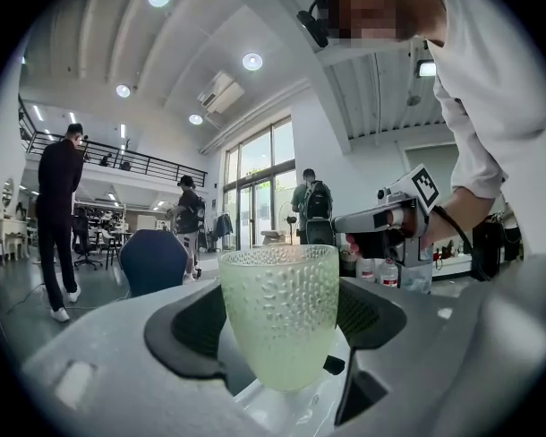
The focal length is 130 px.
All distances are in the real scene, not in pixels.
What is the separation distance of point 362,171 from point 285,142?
8.298ft

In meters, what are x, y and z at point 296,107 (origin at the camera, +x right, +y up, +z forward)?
(0.685, 3.294, 3.270)

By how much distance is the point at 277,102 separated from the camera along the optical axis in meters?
3.42

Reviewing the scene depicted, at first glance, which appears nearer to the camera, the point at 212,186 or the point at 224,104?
the point at 224,104

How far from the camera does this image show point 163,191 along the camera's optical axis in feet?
13.95

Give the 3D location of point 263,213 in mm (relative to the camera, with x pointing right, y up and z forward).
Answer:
(-294, 155, 4213)

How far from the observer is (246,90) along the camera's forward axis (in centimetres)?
346.1

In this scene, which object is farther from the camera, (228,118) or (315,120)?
(228,118)

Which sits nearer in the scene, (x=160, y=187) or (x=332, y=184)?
(x=332, y=184)

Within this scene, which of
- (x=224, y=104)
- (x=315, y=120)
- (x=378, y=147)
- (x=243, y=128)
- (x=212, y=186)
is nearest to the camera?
(x=378, y=147)

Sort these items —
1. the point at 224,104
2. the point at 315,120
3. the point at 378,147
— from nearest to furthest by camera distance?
the point at 378,147 → the point at 315,120 → the point at 224,104

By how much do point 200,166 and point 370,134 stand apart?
6375mm

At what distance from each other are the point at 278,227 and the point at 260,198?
117.6cm

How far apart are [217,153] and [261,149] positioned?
226.2 centimetres

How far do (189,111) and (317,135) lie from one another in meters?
5.31

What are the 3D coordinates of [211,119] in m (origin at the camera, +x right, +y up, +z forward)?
(-2.392, 3.812, 4.273)

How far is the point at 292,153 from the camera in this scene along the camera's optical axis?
12.046 ft

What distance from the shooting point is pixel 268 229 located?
13.367 ft

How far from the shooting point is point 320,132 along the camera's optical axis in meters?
2.85

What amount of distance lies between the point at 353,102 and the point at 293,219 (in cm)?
246.6

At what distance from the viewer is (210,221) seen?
17.220ft

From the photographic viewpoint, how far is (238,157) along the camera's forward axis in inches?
196.97

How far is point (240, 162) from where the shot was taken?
196.74 inches
